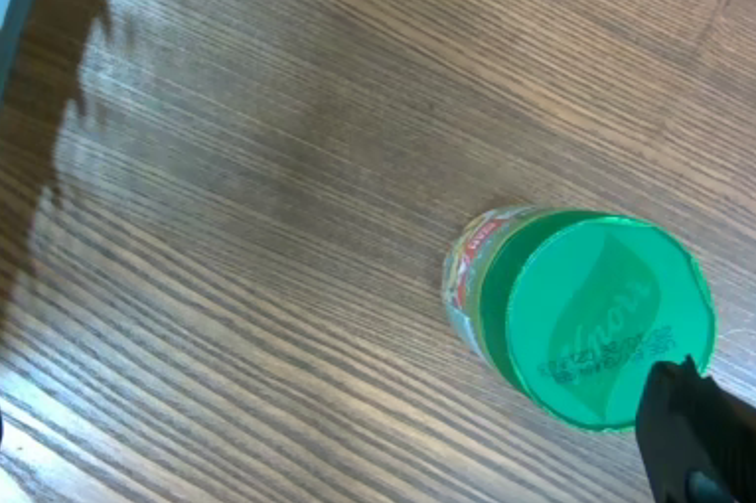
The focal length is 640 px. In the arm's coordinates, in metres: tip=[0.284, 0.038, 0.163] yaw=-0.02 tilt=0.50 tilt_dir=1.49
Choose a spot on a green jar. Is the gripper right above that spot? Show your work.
Green jar: at (577, 292)
Where the gripper would land: (303, 272)
Gap right in the image ≈ 0.081 m
Gap up in the image ≈ 0.005 m (as if seen from straight overhead; perspective puts the point's pixel below the landing spot)
Image right, in the arm's axes = (cos(yaw), sin(yaw)) = (cos(-0.02), sin(-0.02)) = (1.000, -0.020)
Image up, in the arm's axes = (-sin(yaw), cos(yaw)) = (0.020, 1.000)
Move = gap right × image right + gap up × image up = 0.081 × (1.000, -0.020) + 0.005 × (0.020, 1.000) = (0.081, 0.003) m
New position = tip + move = (0.284, 0.038) + (0.081, 0.003) = (0.365, 0.041) m
Distance to move = √(0.081² + 0.003²) = 0.081 m
Lined up (within 0.02 m)? 0.081 ≥ 0.02, so no
